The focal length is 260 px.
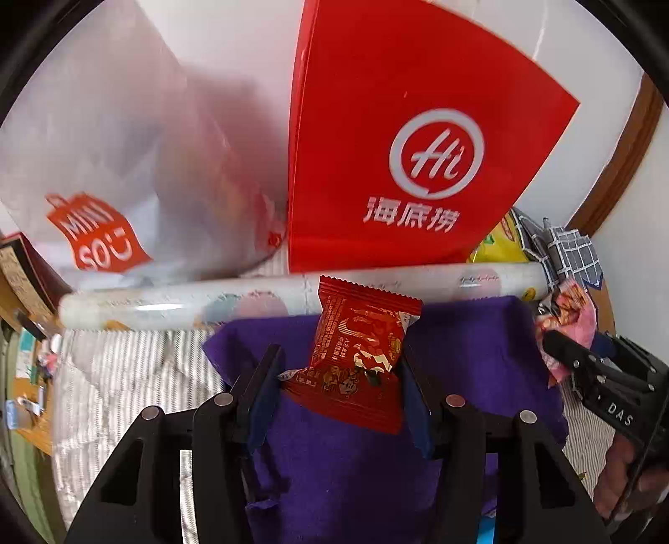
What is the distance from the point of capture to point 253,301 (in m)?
0.197

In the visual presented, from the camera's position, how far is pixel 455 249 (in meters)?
0.273

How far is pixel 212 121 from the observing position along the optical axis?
0.163 m

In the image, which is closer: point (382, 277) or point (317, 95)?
point (317, 95)

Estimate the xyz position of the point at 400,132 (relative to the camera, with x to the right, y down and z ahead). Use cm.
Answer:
(4.4, -11.0, 15.7)

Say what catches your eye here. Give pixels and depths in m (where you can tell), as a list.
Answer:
- white plastic bag [105,168]
- red paper bag [418,147]: 0.169 m
- pink packet [569,318]
- purple cloth [335,469]: 0.168 m
- red snack packet [356,352]: 0.097 m
- white roll [188,301]: 0.186 m

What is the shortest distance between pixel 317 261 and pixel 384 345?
6.95 inches

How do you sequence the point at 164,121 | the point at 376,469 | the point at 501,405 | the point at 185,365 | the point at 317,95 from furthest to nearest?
the point at 501,405 > the point at 185,365 > the point at 376,469 > the point at 317,95 > the point at 164,121

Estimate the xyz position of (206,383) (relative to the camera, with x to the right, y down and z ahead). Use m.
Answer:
(-0.117, 0.087, 0.193)

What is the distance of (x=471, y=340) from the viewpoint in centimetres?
25.6

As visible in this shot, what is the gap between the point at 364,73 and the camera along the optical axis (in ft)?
0.388

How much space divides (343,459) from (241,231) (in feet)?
0.707

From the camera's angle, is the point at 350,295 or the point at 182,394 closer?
the point at 350,295

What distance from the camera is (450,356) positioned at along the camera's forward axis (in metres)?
0.243

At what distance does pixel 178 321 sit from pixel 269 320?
82mm

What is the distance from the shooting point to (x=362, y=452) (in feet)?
0.586

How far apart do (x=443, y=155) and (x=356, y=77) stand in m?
0.094

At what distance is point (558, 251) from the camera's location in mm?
273
